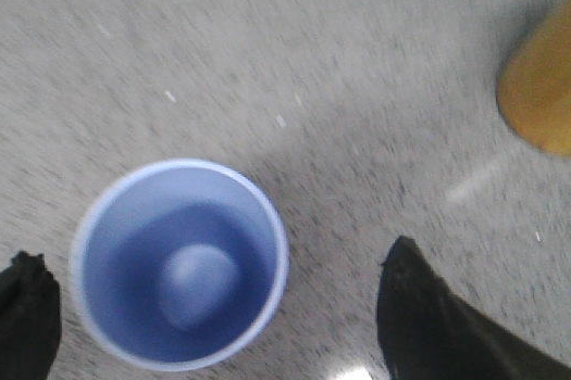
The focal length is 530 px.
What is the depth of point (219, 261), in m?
0.298
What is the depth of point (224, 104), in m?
0.327
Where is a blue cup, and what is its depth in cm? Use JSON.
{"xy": [181, 248], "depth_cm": 29.8}
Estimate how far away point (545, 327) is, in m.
0.283
